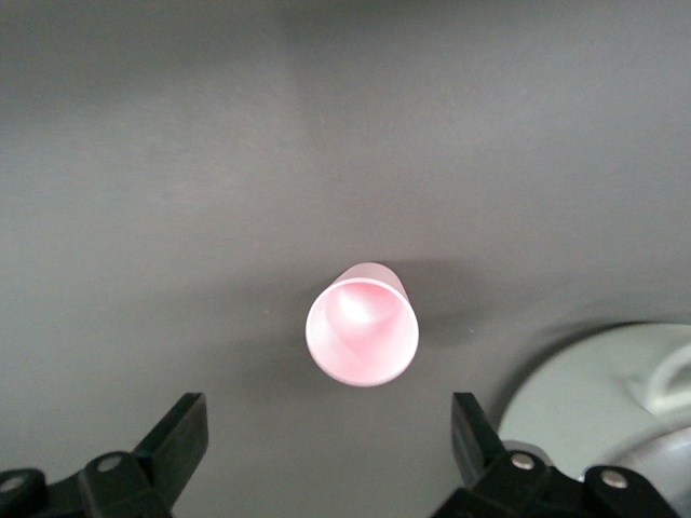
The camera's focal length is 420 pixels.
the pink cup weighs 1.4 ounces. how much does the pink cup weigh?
1.4 ounces
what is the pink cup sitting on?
the pink cup is on a plain grey surface.
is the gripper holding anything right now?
no, the gripper's jaws are open and it isn't holding anything.
Give me the range from the camera to the spot at pixel (603, 41). Measure in millimetres. Number only.
297
Camera distance of the spot at (587, 404)? Measure in millimetres. Number only.
271
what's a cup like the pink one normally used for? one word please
drinking
